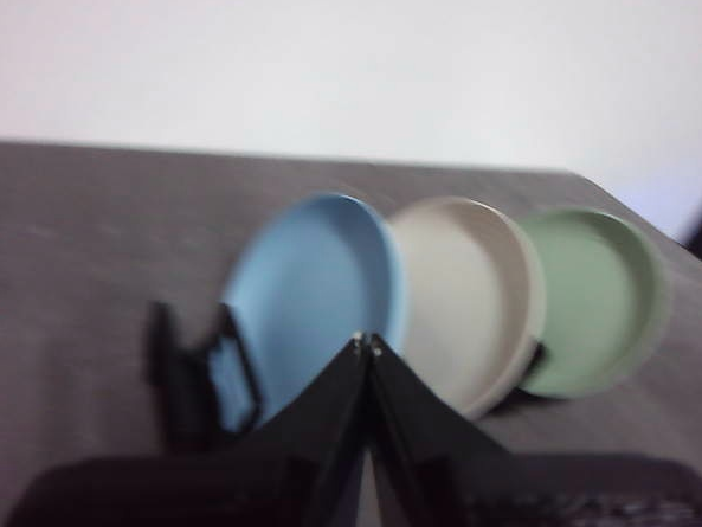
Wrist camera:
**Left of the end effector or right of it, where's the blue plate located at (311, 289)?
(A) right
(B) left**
(B) left

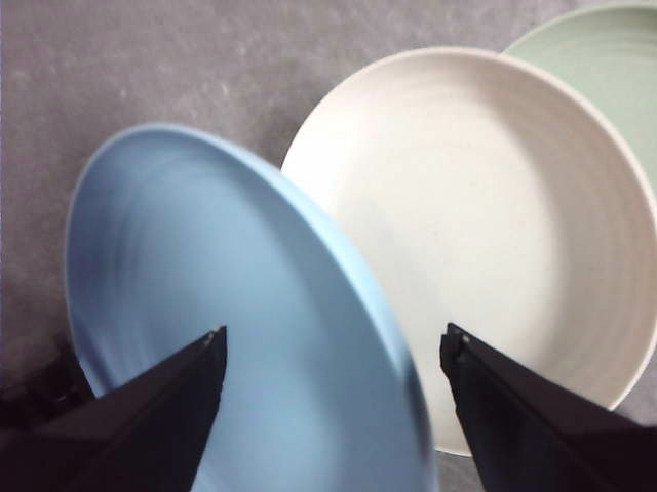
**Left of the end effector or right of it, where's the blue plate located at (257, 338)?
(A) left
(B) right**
(A) left

